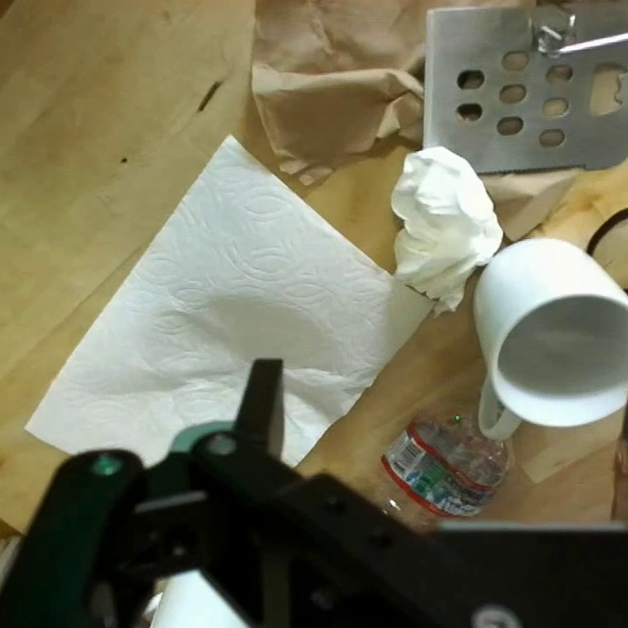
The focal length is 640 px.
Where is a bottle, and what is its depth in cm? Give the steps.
Pixel: (441, 469)
Endpoints: (397, 439), (483, 506)
Size in the image = √((483 - 397)² + (506 - 439)²) = 109 px
Actual size ≈ 7.2 cm
Distance from the camera = focal length × actual size / size in the image = 640 × 7.2 / 109 = 42.3 cm
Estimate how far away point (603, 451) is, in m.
0.470
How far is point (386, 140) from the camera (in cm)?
37.2
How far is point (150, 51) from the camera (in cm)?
35.7
